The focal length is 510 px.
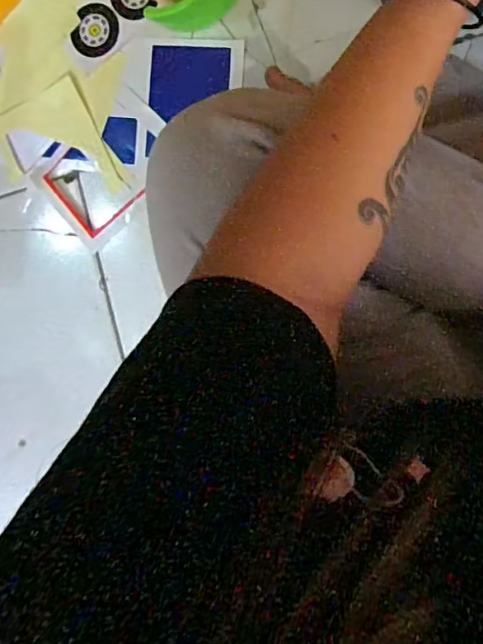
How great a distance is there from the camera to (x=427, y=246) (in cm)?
34.8

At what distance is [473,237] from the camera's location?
343mm

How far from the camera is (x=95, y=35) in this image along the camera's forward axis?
20.56 inches

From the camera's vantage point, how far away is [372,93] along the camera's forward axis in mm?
254

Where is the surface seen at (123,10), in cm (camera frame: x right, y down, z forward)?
(-12.8, -33.8, 50.4)

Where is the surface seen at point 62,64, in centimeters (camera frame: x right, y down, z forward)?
(-19.4, -29.0, 54.6)

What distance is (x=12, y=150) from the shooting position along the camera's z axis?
1.929 feet

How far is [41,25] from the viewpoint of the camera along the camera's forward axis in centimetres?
53.2

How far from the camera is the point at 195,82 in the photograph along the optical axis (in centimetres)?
50.2

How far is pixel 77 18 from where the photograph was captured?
0.523 m

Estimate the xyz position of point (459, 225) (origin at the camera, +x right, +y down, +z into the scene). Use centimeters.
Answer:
(16.0, -7.3, 34.2)

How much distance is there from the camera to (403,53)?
0.808 ft

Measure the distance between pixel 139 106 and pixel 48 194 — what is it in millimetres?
143
